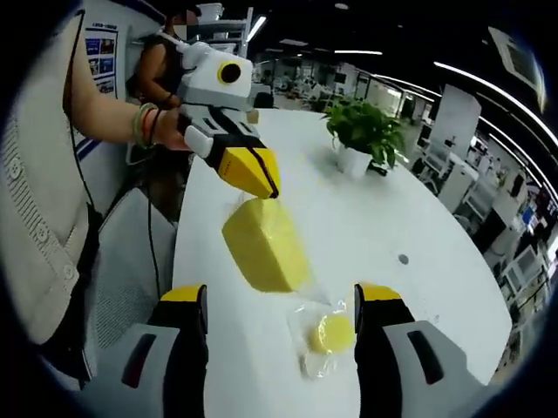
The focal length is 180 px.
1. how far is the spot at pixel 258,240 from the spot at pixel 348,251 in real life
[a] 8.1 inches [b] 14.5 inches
[b]
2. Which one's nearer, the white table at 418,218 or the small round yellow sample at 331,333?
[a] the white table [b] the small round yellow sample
[b]
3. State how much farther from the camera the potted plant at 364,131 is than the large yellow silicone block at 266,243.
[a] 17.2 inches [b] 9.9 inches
[a]
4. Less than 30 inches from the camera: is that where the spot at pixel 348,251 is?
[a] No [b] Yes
[b]
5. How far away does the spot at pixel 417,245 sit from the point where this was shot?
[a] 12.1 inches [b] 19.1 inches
[b]
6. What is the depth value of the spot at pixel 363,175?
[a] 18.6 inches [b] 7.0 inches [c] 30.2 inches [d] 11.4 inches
[c]
